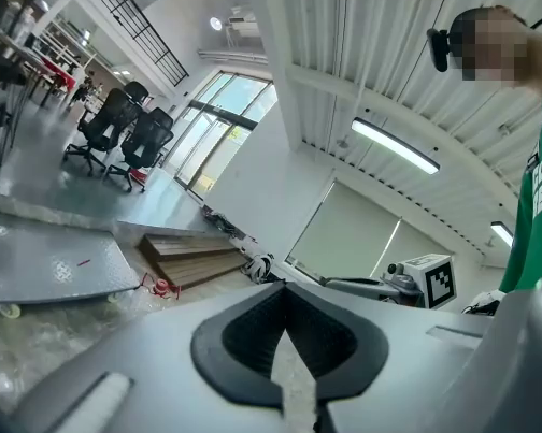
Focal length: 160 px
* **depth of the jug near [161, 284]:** 0.764 meters
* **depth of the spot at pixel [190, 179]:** 4.496 meters
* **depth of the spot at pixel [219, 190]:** 3.863 meters
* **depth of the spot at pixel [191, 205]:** 3.503 meters
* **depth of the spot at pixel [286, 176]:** 3.530 meters
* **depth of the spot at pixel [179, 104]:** 4.851 meters
